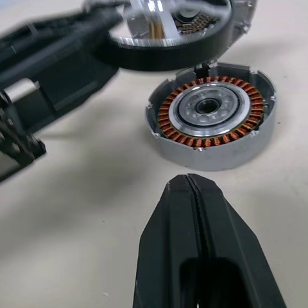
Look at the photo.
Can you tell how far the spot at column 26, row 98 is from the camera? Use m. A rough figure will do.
Maybe 0.12 metres.

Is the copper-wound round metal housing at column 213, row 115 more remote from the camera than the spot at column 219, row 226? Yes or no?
yes

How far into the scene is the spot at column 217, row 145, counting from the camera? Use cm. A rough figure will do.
I'd estimate 17 centimetres.

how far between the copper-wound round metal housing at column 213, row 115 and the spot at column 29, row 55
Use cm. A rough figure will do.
It comes to 12 centimetres.

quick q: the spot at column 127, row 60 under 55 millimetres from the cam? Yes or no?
no

